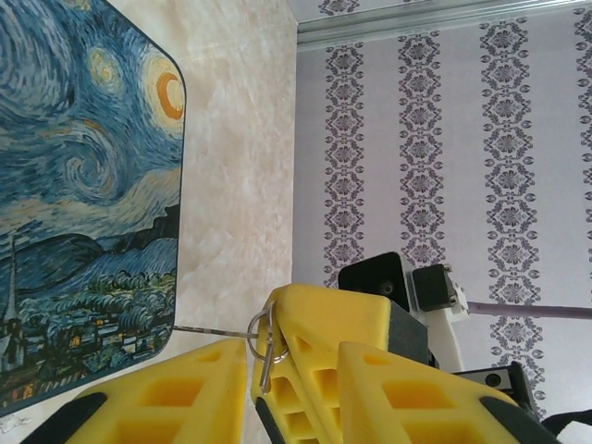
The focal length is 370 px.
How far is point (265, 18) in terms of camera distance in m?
0.482

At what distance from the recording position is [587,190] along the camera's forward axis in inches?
21.47

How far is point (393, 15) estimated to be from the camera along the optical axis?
640mm

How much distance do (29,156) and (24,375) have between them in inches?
2.31

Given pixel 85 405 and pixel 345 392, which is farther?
pixel 345 392

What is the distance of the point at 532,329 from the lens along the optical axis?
54.8cm

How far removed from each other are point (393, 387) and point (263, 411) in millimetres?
71

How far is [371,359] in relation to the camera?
80 mm

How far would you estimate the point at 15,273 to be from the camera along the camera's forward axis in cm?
9.4

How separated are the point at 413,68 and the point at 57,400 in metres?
0.679

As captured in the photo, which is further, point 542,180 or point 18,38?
point 542,180

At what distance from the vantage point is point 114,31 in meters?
0.127

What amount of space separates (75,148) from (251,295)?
0.334m

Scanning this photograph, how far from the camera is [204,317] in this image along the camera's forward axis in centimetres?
32.9

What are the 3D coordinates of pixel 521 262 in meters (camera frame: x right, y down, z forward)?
(0.361, 0.058, 0.562)

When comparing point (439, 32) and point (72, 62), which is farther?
point (439, 32)

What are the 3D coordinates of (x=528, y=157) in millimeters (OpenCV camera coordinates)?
(381, -107, 574)
